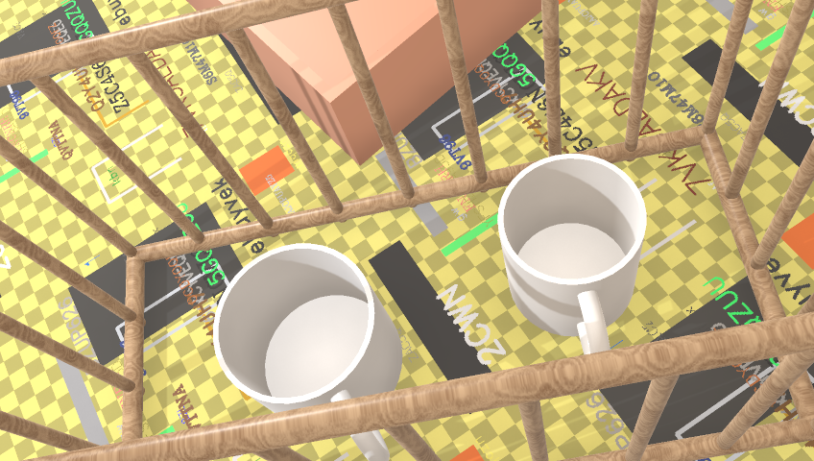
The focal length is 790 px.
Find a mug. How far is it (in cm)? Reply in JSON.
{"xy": [307, 334], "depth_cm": 48.4}
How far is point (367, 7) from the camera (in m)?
0.589
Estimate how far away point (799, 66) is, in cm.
50.5
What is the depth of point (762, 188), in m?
0.475
